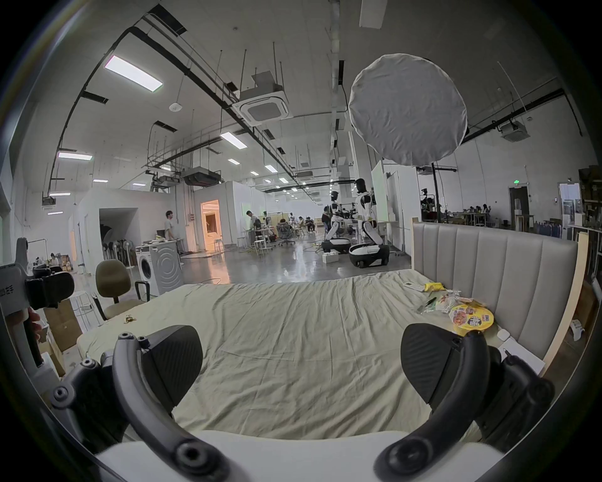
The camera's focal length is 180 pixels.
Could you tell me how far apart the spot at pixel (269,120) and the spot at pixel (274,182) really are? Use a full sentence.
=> Taking depth into account, the spot at pixel (269,120) and the spot at pixel (274,182) are 4.47 metres apart.
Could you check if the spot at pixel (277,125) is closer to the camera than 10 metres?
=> yes
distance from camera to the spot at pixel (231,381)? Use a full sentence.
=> The estimated depth of the spot at pixel (231,381) from the camera is 0.39 metres.
